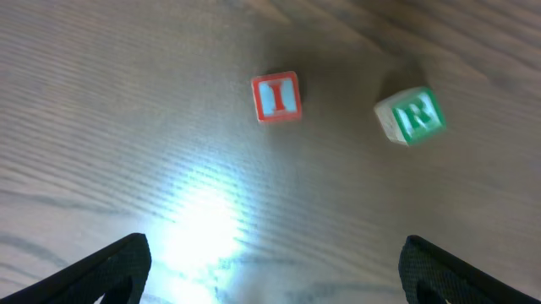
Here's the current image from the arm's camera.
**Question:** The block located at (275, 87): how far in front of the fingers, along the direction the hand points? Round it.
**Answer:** 11 cm

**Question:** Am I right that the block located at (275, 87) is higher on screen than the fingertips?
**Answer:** yes

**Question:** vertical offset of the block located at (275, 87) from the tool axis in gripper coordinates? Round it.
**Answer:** 3 cm up

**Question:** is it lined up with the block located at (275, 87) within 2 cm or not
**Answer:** no

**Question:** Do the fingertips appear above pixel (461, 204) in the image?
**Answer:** no

